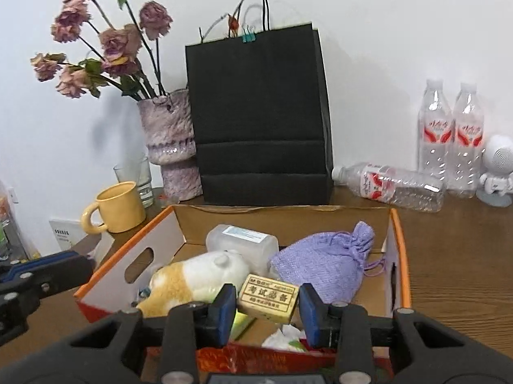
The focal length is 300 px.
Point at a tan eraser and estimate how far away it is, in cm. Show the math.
Location: (269, 298)
Edge pixels: (263, 319), (273, 279)
Span in the image = sqrt((273 - 263)**2 + (319 - 279)**2) = 41 px
Actual span ~ 1.8 cm
Distance = focal length * actual span / span in the image = 300 * 1.8 / 41 = 13.2 cm
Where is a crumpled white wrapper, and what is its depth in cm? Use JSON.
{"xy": [284, 337], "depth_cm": 26.2}
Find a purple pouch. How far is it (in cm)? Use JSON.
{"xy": [320, 264], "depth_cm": 31.2}
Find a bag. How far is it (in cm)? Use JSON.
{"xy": [258, 110], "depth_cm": 50.7}
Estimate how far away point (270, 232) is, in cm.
42.8
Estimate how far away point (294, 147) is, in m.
0.516
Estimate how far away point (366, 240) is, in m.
0.348
